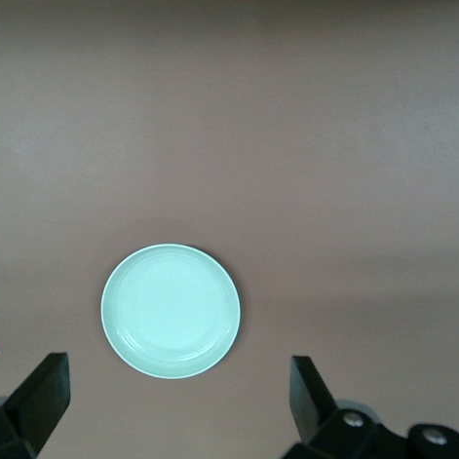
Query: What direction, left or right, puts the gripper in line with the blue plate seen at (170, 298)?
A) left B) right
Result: A
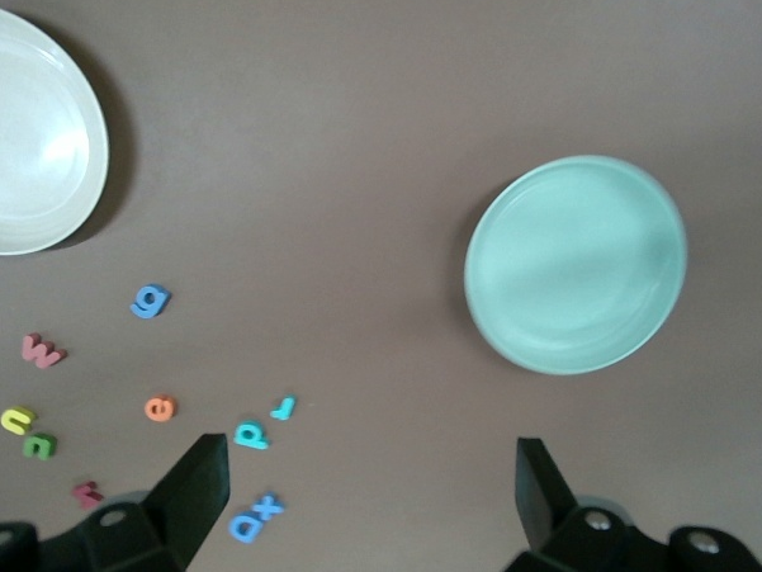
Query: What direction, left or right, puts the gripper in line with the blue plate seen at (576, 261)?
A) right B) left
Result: A
